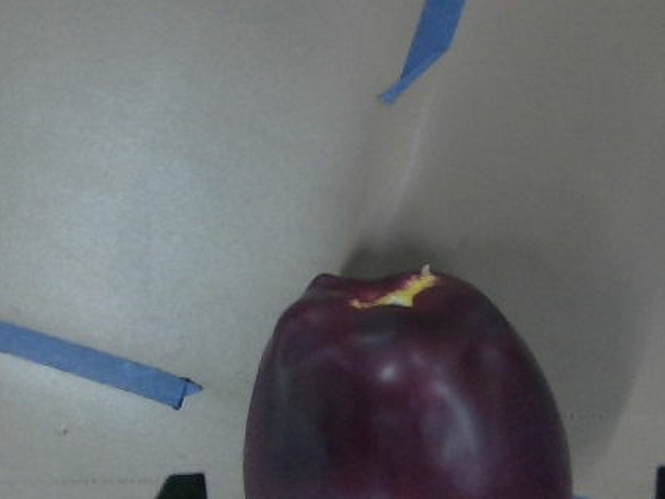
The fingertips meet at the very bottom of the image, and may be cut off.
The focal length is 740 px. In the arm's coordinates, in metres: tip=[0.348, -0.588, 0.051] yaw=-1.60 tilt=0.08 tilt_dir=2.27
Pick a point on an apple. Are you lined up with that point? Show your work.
Apple: pixel (410, 450)
Where the gripper would land: (426, 485)
Gap right in the image ≈ -0.003 m
Gap up in the image ≈ 0.010 m
Image right, in the arm's axes = (cos(yaw), sin(yaw)) = (cos(-1.60), sin(-1.60)) = (-0.029, -1.000)
Image up, in the arm's axes = (-sin(yaw), cos(yaw)) = (1.000, -0.029)
Move = gap right × image right + gap up × image up = -0.003 × (-0.029, -1.000) + 0.010 × (1.000, -0.029) = (0.010, 0.003) m
New position = tip + move = (0.348, -0.588) + (0.010, 0.003) = (0.358, -0.585) m
Length of the move = √(0.010² + 0.003²) = 0.010 m
Lined up (within 0.02 m)? 0.010 < 0.02, so yes
